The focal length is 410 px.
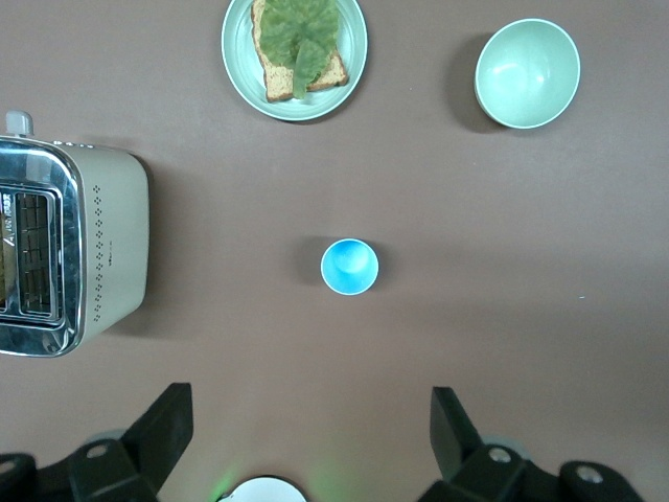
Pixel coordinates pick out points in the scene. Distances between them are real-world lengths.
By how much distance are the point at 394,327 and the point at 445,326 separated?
8.2 centimetres

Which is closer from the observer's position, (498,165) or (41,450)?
(498,165)

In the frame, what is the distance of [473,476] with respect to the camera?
99mm

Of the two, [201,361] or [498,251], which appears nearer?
[498,251]

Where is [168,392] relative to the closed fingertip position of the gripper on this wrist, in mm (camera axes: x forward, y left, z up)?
(-22, 49, 14)

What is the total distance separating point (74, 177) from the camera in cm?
43.8

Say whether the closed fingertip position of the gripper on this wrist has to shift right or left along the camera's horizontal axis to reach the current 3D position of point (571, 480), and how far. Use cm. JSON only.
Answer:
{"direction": "right", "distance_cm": 6.6}

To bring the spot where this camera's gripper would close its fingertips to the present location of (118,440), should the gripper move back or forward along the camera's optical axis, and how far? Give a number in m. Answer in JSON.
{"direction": "back", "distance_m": 0.048}

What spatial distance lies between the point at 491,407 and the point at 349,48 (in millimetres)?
603

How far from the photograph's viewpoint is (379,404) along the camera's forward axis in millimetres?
674

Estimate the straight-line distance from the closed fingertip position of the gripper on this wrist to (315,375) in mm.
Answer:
522

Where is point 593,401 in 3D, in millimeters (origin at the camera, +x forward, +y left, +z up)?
(667, -424, -242)

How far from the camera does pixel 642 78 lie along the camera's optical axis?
1.879ft

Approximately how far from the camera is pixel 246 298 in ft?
2.113

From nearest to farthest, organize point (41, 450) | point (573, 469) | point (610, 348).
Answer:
1. point (573, 469)
2. point (610, 348)
3. point (41, 450)

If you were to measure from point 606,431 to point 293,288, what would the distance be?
1.901 ft

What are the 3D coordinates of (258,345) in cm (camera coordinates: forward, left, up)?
(65.9, 12.9, -14.7)

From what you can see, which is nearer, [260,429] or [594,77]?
[594,77]

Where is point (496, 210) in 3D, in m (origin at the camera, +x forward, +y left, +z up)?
(0.612, -0.239, 0.068)

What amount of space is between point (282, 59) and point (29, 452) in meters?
0.781

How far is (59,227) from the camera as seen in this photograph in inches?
17.60

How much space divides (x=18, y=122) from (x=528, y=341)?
2.508 feet

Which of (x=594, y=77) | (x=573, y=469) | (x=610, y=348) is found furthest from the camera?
(x=610, y=348)

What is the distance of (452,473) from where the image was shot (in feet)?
0.395

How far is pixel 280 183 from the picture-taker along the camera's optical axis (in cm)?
60.9

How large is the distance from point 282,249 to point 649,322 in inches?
23.38

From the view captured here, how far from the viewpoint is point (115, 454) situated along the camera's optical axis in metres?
0.107
